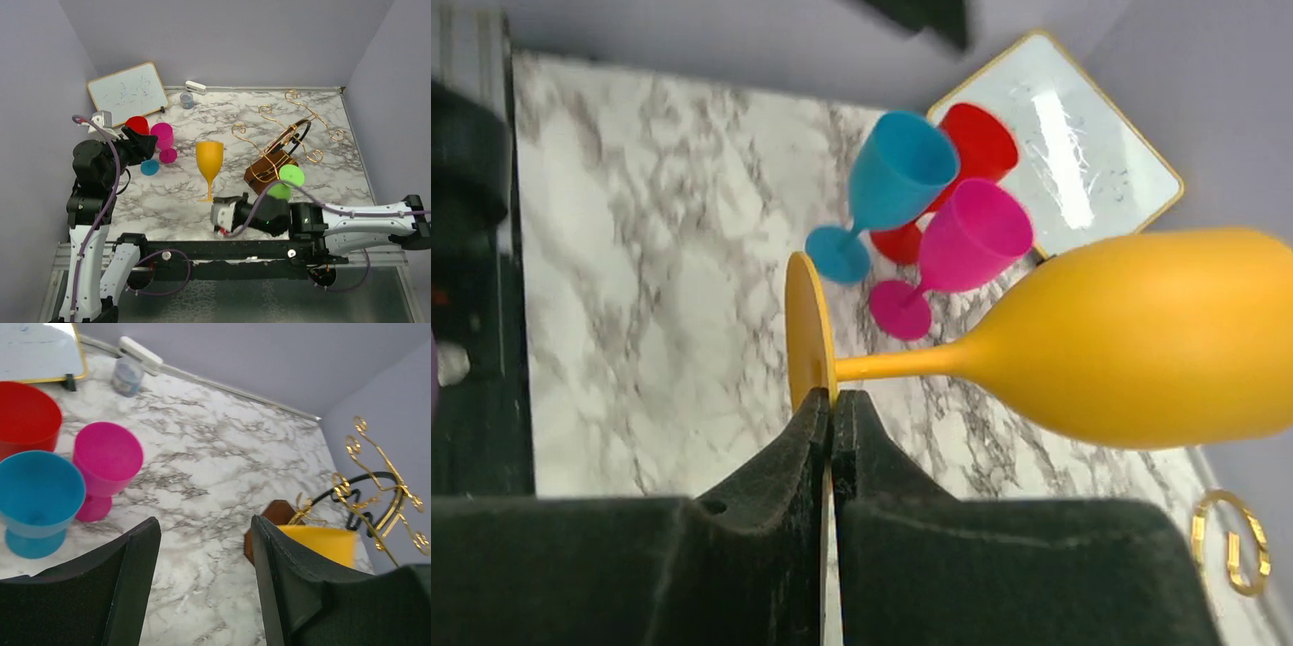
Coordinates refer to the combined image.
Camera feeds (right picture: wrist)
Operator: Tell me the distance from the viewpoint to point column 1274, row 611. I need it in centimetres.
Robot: approx. 63.1 centimetres
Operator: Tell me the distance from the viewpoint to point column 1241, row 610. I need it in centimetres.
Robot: approx. 61.0 centimetres
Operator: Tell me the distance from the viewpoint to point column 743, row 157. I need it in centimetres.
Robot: approx. 60.7 centimetres
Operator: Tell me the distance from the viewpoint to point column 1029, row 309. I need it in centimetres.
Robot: approx. 18.0 centimetres
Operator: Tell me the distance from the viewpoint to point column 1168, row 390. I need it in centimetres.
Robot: approx. 16.7 centimetres
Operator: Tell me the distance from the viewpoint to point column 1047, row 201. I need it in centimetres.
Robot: approx. 72.2 centimetres
